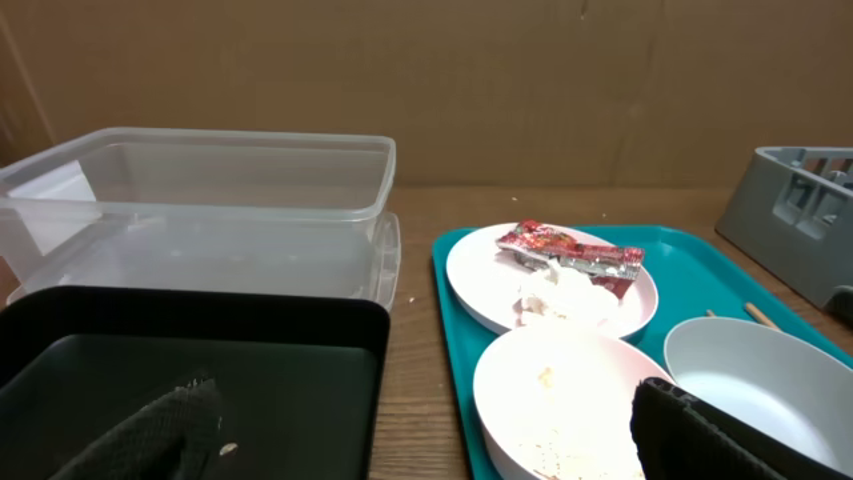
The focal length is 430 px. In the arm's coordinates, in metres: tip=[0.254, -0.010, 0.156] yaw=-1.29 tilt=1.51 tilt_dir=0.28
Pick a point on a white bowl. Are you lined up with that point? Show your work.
White bowl: pixel (748, 367)
Going straight down, the gripper lands: below the picture
Offset right in the picture ≈ 0.236 m
Offset up in the picture ≈ 0.154 m
Picture right, in the arm's axes = (cos(yaw), sin(yaw)) = (cos(-1.29), sin(-1.29)) = (0.277, -0.961)
Picture up, in the arm's axes = (-sin(yaw), cos(yaw)) = (0.961, 0.277)
Move = offset right * picture right + offset up * picture up = 0.236 * (0.277, -0.961) + 0.154 * (0.961, 0.277) = (0.213, -0.184) m
Target = tip + move = (0.254, -0.010) + (0.213, -0.184) = (0.467, -0.194) m
Length of the move = sqrt(0.213^2 + (-0.184)^2) = 0.281 m
Lined up (within 0.02 m)? 0.281 >= 0.02, so no
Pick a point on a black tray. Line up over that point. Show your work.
Black tray: pixel (99, 344)
Going straight down, the gripper lands: below the picture
Offset right in the picture ≈ -0.239 m
Offset up in the picture ≈ 0.175 m
Picture right, in the arm's axes = (cos(yaw), sin(yaw)) = (cos(-1.29), sin(-1.29)) = (0.277, -0.961)
Picture up, in the arm's axes = (-sin(yaw), cos(yaw)) = (0.961, 0.277)
Move = offset right * picture right + offset up * picture up = -0.239 * (0.277, -0.961) + 0.175 * (0.961, 0.277) = (0.102, 0.278) m
Target = tip + move = (0.254, -0.010) + (0.102, 0.278) = (0.356, 0.268) m
Length of the move = sqrt(0.102^2 + 0.278^2) = 0.296 m
Lined up before the move (within 0.02 m)? 0.296 >= 0.02, so no
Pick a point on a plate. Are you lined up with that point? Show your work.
Plate: pixel (487, 274)
Going straight down, the gripper lands: below the picture
Offset right in the picture ≈ 0.067 m
Offset up in the picture ≈ 0.285 m
Picture right, in the arm's axes = (cos(yaw), sin(yaw)) = (cos(-1.29), sin(-1.29)) = (0.277, -0.961)
Picture up, in the arm's axes = (-sin(yaw), cos(yaw)) = (0.961, 0.277)
Move = offset right * picture right + offset up * picture up = 0.067 * (0.277, -0.961) + 0.285 * (0.961, 0.277) = (0.292, 0.015) m
Target = tip + move = (0.254, -0.010) + (0.292, 0.015) = (0.546, 0.005) m
Length of the move = sqrt(0.292^2 + 0.015^2) = 0.292 m
Lined up (within 0.02 m)? 0.292 >= 0.02, so no
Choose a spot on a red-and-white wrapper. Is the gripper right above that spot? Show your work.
Red-and-white wrapper: pixel (611, 264)
Going straight down, the gripper lands: below the picture
Offset right in the picture ≈ 0.167 m
Offset up in the picture ≈ 0.250 m
Picture right, in the arm's axes = (cos(yaw), sin(yaw)) = (cos(-1.29), sin(-1.29)) = (0.277, -0.961)
Picture up, in the arm's axes = (-sin(yaw), cos(yaw)) = (0.961, 0.277)
Move = offset right * picture right + offset up * picture up = 0.167 * (0.277, -0.961) + 0.250 * (0.961, 0.277) = (0.287, -0.091) m
Target = tip + move = (0.254, -0.010) + (0.287, -0.091) = (0.541, -0.101) m
Length of the move = sqrt(0.287^2 + (-0.091)^2) = 0.301 m
Lined up (within 0.02 m)? 0.301 >= 0.02, so no
